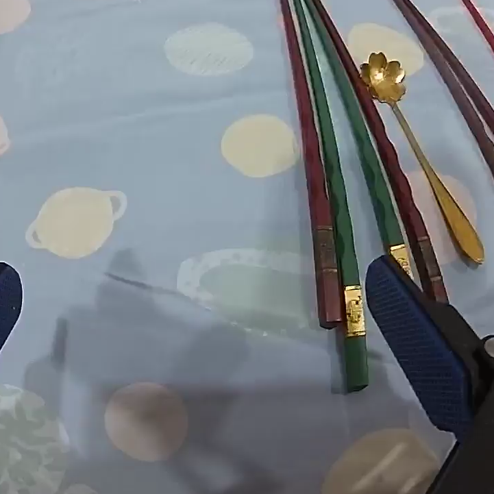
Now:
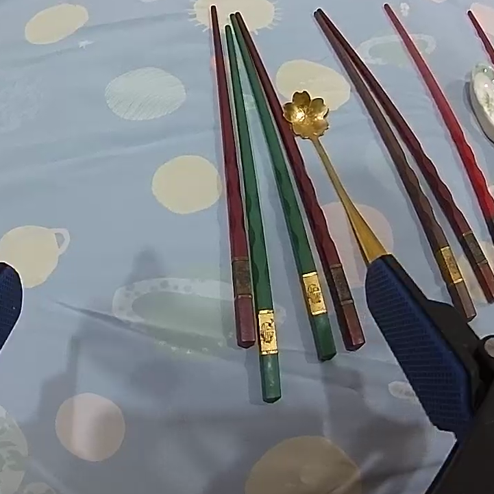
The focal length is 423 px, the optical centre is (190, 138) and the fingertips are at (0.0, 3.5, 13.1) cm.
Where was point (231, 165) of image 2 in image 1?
[308, 127]
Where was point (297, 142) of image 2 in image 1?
[375, 105]
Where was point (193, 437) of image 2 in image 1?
[263, 432]
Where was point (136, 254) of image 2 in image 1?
[203, 222]
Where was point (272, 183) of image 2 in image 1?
[352, 148]
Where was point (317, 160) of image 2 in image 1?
[397, 126]
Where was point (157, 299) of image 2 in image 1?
[229, 272]
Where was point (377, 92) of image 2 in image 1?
[450, 60]
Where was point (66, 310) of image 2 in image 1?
[122, 284]
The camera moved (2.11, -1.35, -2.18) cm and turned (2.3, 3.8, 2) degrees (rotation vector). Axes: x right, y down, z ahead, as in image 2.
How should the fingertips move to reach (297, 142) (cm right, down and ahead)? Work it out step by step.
In image 1: (375, 105)
Lens distortion: too large to triangulate
Estimated depth ~ 22.9 cm
Right of the camera = (x - centre x) * depth / focal length = (297 - 190) * 22.9 / 423 = 5.8 cm
Down from the camera = (y - centre y) * depth / focal length = (142 - 138) * 22.9 / 423 = 0.2 cm
From the fingertips = (right, down, depth) - fingertips = (5.8, 0.2, 22.9) - (0.0, 3.5, 13.1) = (5.8, -3.3, 9.8) cm
Between the fingers? no
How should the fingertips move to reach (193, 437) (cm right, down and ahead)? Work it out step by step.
In image 1: (263, 432)
Lens distortion: too large to triangulate
Estimated depth ~ 13.8 cm
Right of the camera ~ 0.1 cm
Down from the camera ~ 12.0 cm
From the fingertips = (right, down, depth) - fingertips = (0.1, 12.0, 13.8) - (0.0, 3.5, 13.1) = (0.1, 8.5, 0.7) cm
Between the fingers? no
